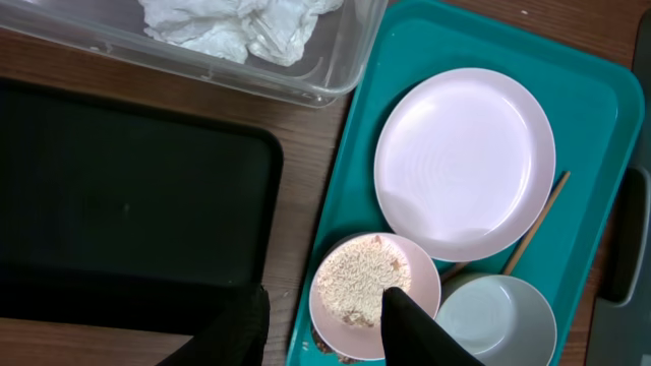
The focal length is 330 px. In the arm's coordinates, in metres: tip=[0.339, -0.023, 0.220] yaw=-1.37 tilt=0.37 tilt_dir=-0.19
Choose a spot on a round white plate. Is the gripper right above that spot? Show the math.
Round white plate: at (466, 151)
Going straight down, the gripper lands at: (290, 192)
Offset right in the image ≈ 0.176 m
Offset up in the image ≈ 0.041 m
Image right, in the arm's axes = (cos(yaw), sin(yaw)) = (cos(-1.37), sin(-1.37)) = (0.199, -0.980)
Image up, in the arm's axes = (-sin(yaw), cos(yaw)) = (0.980, 0.199)
Move = offset right × image right + offset up × image up = 0.176 × (0.199, -0.980) + 0.041 × (0.980, 0.199) = (0.075, -0.164) m
Target = tip + move = (0.339, -0.023) + (0.075, -0.164) = (0.414, -0.187) m
Length of the move = √(0.075² + (-0.164)²) = 0.180 m
Lined up (within 0.02 m)? 0.180 ≥ 0.02, so no
